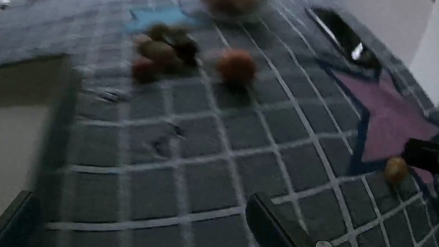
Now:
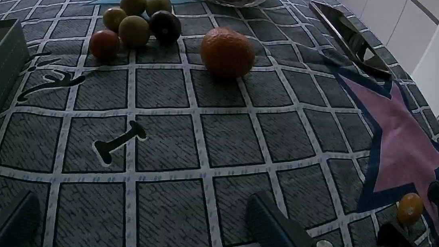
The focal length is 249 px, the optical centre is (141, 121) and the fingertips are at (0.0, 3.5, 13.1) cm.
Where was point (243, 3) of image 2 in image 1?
[245, 17]
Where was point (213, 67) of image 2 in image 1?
[226, 78]
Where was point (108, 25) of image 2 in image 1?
[141, 52]
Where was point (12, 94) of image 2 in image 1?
[74, 112]
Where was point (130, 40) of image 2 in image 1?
[160, 62]
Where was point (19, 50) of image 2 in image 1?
[74, 78]
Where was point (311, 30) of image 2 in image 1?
[305, 34]
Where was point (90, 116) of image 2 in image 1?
[140, 123]
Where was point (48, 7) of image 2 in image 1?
[82, 37]
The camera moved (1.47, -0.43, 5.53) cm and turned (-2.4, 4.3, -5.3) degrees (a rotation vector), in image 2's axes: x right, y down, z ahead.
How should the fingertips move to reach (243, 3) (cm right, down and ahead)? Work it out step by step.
In image 1: (245, 17)
Lens distortion: too large to triangulate
Depth ≈ 24.4 cm
Right of the camera ≈ 11.7 cm
Down from the camera ≈ -13.4 cm
From the fingertips = (right, down, depth) − fingertips = (11.7, -13.4, 24.4) − (0.0, 3.5, 13.1) = (11.7, -16.9, 11.3) cm
Between the fingers? no
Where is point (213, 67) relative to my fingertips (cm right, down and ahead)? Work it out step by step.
In image 1: (226, 78)
Lens distortion: small
Corrected for the turn = (226, 78) rotated by (2.4, -4.3, 5.3) degrees = (210, 75)
Shift in y = 75 − 67 = 8 px, too small to triangulate
Depth ≈ 16.2 cm
Right of the camera ≈ 4.9 cm
Down from the camera ≈ -3.7 cm
From the fingertips = (right, down, depth) − fingertips = (4.9, -3.7, 16.2) − (0.0, 3.5, 13.1) = (4.9, -7.2, 3.1) cm
Between the fingers? no
